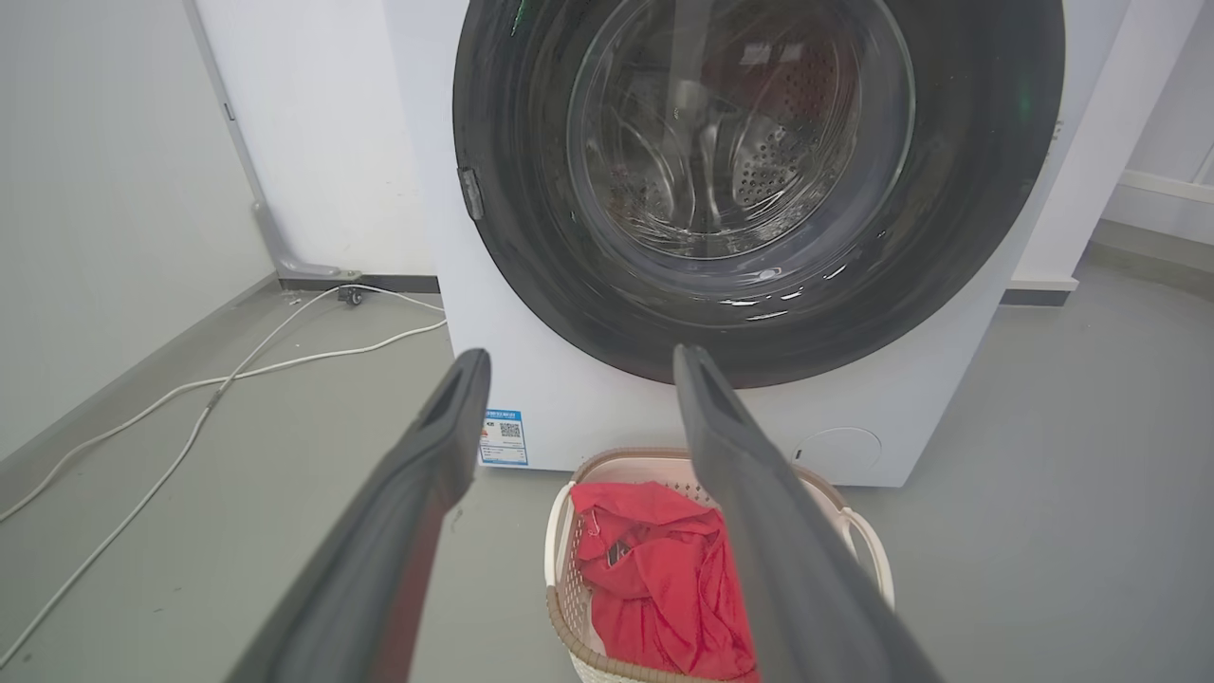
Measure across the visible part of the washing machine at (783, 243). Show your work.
Physical span ~ 59.6 cm
Edge pixels: (431, 243), (1024, 243)
Apparent span = 1024 - 431 = 593 px
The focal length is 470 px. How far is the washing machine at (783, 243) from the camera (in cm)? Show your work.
Distance from the camera = focal length * physical span / apparent span = 470 * 59.6 / 593 = 47.2 cm
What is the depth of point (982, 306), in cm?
47.7
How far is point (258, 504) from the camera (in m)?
0.675
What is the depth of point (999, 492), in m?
0.656
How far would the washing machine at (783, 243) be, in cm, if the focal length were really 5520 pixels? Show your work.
Distance from the camera = focal length * physical span / apparent span = 5520 * 59.6 / 593 = 554.8 cm
